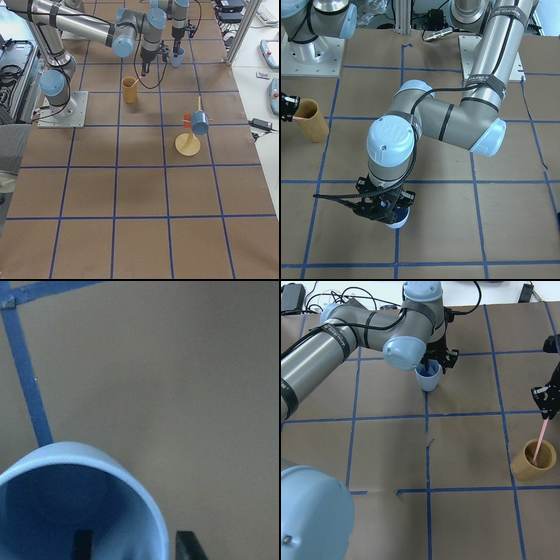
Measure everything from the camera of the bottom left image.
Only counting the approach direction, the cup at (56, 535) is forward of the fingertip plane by 6.3 cm.
